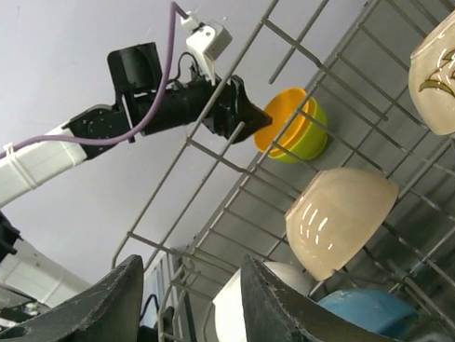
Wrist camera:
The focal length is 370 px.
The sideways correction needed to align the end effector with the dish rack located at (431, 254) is 20 centimetres right.
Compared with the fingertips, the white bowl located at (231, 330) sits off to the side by 3 centimetres right.
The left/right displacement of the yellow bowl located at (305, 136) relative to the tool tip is 16 centimetres right.
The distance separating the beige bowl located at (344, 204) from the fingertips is 20 centimetres.
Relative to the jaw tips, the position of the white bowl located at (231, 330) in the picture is lower.
